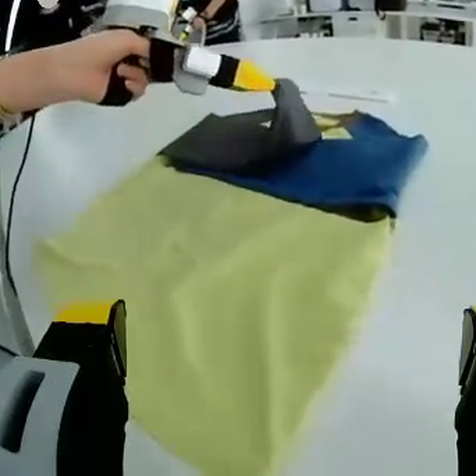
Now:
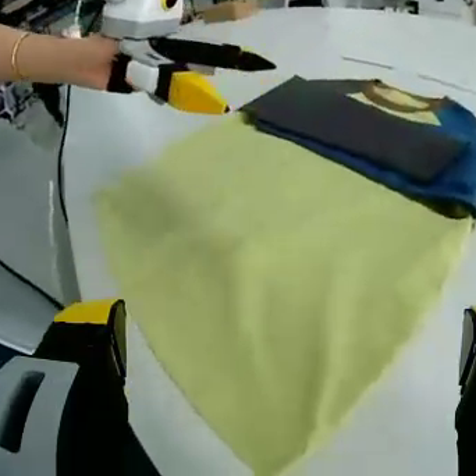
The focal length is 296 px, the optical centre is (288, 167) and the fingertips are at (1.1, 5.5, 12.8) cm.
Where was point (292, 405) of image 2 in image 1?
[247, 422]
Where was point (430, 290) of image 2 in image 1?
[357, 295]
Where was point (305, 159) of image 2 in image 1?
[224, 191]
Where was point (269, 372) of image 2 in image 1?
[218, 393]
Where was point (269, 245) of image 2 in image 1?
[200, 275]
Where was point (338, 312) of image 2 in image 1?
[272, 328]
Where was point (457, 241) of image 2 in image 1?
[378, 244]
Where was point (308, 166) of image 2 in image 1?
[227, 197]
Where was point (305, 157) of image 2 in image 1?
[224, 189]
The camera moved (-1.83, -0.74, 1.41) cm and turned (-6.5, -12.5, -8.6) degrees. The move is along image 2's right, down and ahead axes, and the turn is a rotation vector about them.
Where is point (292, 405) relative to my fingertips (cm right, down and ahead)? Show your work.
Match in image 1: (247, 422)
Lens distortion: too large to triangulate
Depth ≈ 13.2 cm
Right of the camera ≈ 0.2 cm
Down from the camera ≈ 14.0 cm
From the fingertips = (right, down, depth) - fingertips = (0.2, 14.0, 13.2) - (1.1, 5.5, 12.8) = (-0.9, 8.5, 0.4) cm
If I closed now, would that point be between the fingertips? no
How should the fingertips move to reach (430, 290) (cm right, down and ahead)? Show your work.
Match in image 1: (357, 295)
Lens distortion: too large to triangulate
Depth ≈ 17.3 cm
Right of the camera ≈ 9.7 cm
Down from the camera ≈ 8.4 cm
From the fingertips = (right, down, depth) - fingertips = (9.7, 8.4, 17.3) - (1.1, 5.5, 12.8) = (8.6, 2.9, 4.5) cm
If I closed now, would that point be between the fingertips? no
